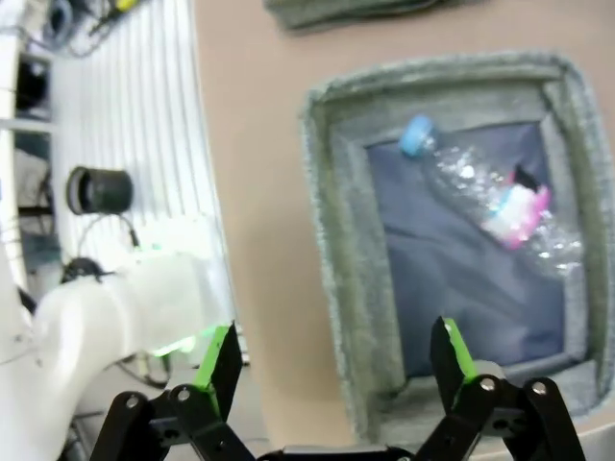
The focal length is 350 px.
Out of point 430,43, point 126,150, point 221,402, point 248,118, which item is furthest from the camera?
point 126,150

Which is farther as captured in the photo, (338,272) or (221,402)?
(338,272)

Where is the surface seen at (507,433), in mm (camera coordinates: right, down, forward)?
(63, 61, 86)

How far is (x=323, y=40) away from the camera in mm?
308

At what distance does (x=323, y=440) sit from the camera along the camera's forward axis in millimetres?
341

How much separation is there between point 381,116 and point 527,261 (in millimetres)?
178

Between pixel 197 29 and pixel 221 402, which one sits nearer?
pixel 221 402

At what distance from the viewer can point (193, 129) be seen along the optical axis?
52.4 centimetres

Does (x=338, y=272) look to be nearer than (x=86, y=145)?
Yes

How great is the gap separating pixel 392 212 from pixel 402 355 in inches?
5.04

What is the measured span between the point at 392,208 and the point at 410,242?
33 millimetres

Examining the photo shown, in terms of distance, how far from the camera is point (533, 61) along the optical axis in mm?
196

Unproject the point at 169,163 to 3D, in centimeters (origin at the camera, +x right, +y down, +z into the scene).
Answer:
(-22.4, -12.4, 54.4)

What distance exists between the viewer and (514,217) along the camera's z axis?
221 millimetres

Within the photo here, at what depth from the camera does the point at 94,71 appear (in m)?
0.590

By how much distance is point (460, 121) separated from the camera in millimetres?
270

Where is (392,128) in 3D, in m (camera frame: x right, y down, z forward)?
(0.074, -0.095, 0.287)

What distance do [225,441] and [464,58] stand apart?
25.4 centimetres

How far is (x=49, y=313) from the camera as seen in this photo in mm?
300

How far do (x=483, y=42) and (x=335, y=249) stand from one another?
23.6 centimetres

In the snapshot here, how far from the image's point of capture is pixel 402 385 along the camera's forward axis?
0.295m

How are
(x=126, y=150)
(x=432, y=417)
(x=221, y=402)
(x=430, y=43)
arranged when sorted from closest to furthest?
(x=221, y=402) < (x=432, y=417) < (x=430, y=43) < (x=126, y=150)

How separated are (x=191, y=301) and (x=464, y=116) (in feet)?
1.385
